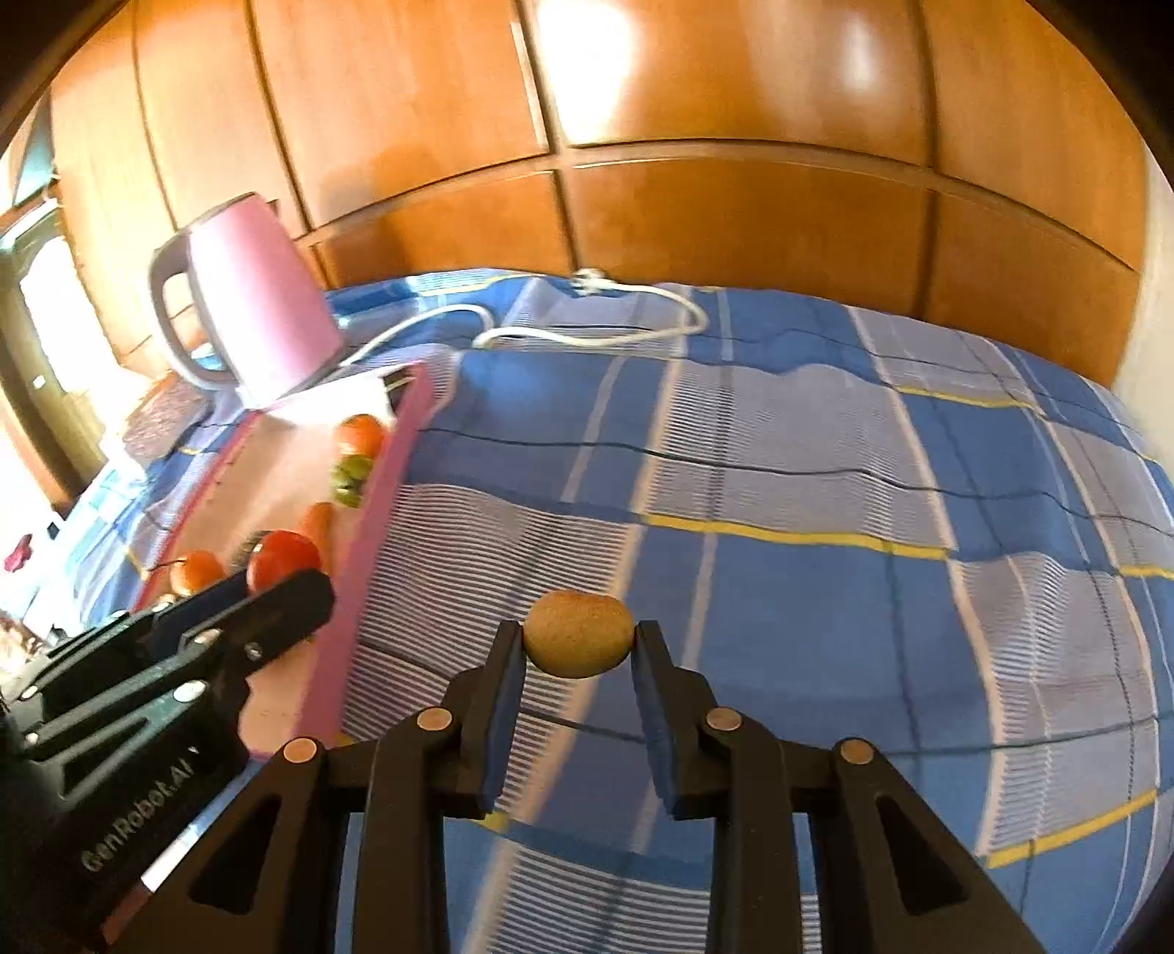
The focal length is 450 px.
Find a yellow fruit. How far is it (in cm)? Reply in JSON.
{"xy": [577, 634], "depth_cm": 10.8}
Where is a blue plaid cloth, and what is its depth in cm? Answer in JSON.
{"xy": [907, 534], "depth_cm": 18.2}
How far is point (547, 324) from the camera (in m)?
0.387
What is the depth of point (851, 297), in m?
0.369
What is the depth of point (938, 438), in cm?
22.2
